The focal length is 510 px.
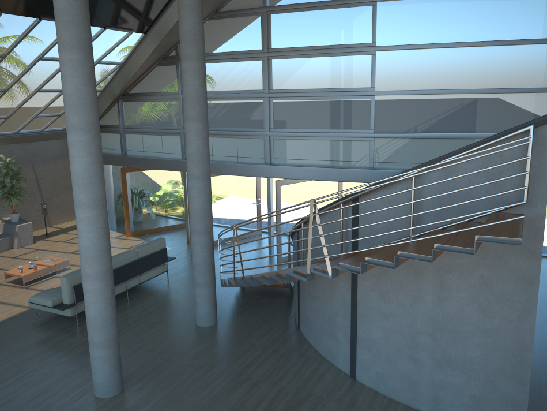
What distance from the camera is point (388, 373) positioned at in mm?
6528

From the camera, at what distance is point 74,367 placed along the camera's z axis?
24.7ft

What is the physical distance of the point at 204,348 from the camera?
8.00 m

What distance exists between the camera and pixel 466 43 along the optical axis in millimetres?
9912

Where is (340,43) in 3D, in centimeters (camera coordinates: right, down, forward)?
(143, -344, 1082)

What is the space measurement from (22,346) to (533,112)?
1006cm

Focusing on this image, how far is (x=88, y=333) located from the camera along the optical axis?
6.62 m

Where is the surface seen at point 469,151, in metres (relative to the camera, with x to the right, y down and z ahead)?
(2.03, -0.56, 5.26)

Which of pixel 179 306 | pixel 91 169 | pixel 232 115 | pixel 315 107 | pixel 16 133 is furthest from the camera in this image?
pixel 16 133

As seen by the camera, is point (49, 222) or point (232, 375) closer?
point (232, 375)

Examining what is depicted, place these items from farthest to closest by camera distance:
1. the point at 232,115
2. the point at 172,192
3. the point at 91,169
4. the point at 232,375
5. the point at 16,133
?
the point at 172,192 → the point at 16,133 → the point at 232,115 → the point at 232,375 → the point at 91,169

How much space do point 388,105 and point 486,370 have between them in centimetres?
638

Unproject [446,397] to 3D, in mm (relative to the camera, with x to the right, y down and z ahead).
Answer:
(2057, 2272, 6028)

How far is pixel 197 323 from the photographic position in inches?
347

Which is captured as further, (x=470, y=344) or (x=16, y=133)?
(x=16, y=133)

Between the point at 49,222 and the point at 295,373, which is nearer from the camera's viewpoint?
the point at 295,373

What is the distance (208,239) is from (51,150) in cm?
949

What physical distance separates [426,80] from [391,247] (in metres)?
6.12

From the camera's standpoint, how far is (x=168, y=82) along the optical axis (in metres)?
13.2

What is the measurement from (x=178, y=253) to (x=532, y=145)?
956cm

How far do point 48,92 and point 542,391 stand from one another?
11.3 m

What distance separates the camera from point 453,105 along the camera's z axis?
1028cm

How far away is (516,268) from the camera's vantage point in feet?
17.5
